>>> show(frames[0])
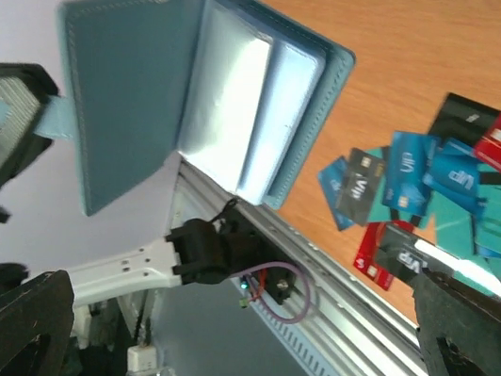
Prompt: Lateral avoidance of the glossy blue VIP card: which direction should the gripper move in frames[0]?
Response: left

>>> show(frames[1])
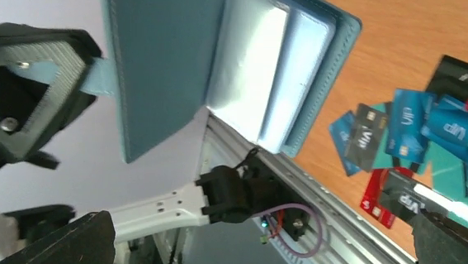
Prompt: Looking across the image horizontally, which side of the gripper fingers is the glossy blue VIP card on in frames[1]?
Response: right

